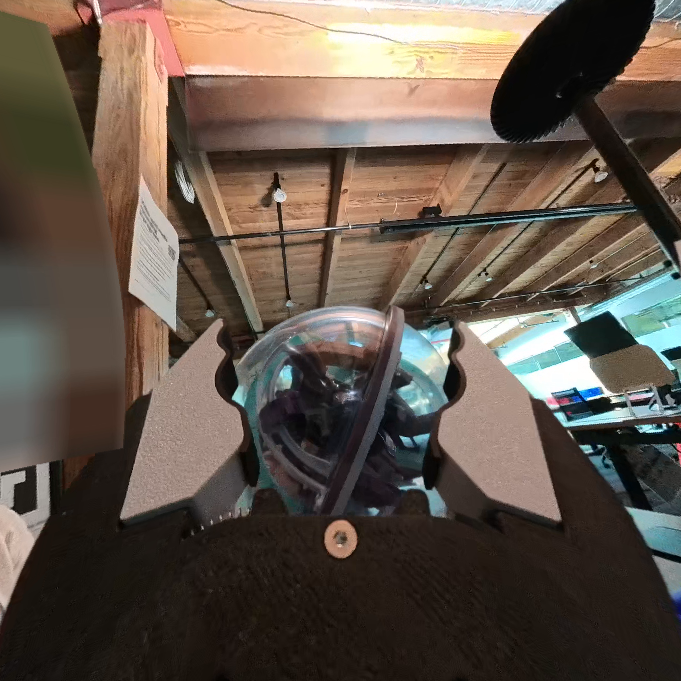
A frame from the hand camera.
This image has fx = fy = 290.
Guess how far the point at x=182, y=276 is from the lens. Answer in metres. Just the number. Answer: 3.83
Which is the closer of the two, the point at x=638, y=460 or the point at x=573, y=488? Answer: point at x=573, y=488
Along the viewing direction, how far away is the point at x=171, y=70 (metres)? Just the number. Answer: 1.44
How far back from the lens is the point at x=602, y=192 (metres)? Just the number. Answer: 3.86
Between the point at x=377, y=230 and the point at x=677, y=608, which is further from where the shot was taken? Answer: point at x=377, y=230
